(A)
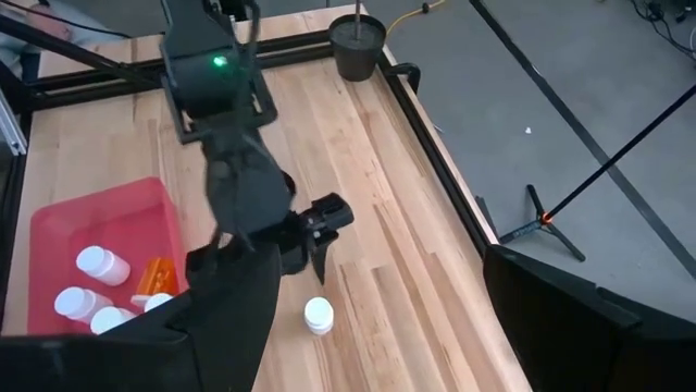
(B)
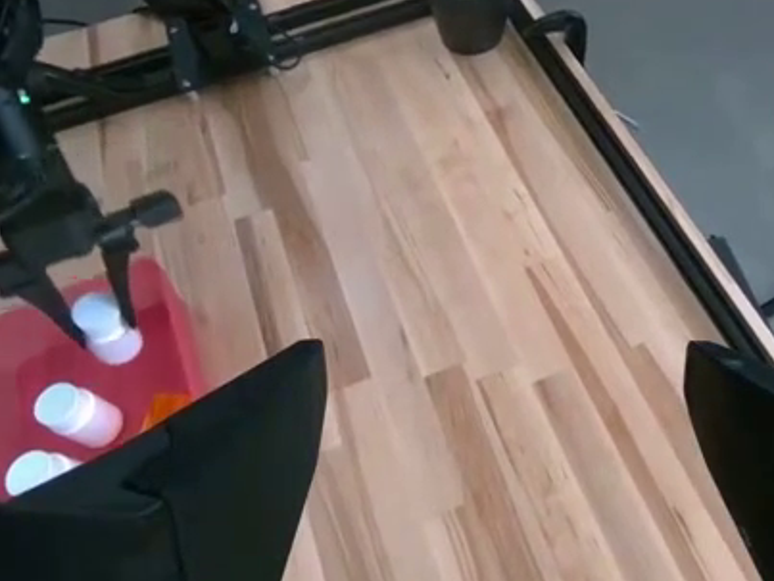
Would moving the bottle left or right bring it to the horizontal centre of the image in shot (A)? right
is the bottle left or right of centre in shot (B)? left
